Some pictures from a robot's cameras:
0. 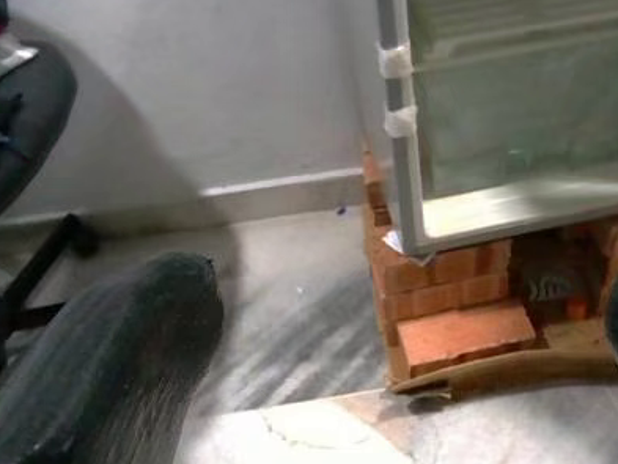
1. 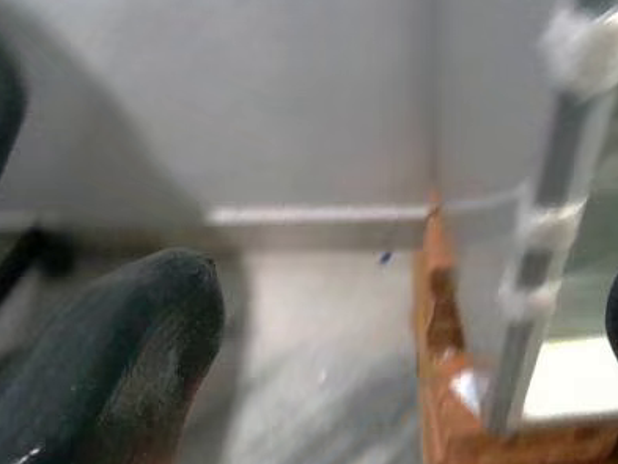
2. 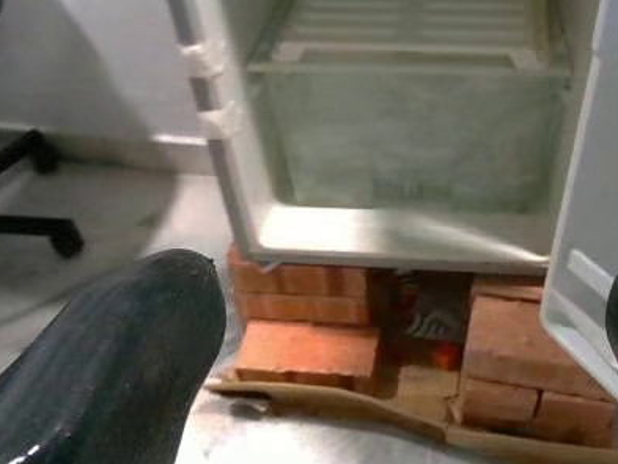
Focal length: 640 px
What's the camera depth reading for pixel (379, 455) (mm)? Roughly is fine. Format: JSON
{"result_mm": 886}

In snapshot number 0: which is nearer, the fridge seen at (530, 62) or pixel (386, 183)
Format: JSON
{"result": "fridge seen at (530, 62)"}

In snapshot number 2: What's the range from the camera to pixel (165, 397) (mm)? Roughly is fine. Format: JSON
{"result_mm": 82}

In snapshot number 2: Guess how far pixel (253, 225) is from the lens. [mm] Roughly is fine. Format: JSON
{"result_mm": 860}

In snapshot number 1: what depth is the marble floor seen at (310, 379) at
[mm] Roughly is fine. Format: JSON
{"result_mm": 927}

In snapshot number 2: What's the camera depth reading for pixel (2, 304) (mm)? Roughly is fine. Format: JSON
{"result_mm": 1201}

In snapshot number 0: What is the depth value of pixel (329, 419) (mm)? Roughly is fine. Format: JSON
{"result_mm": 990}

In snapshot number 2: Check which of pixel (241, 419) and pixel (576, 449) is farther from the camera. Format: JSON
{"result": "pixel (241, 419)"}

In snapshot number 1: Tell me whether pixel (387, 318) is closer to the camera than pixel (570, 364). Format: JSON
{"result": false}

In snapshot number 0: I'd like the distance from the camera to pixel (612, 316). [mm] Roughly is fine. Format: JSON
{"result_mm": 95}

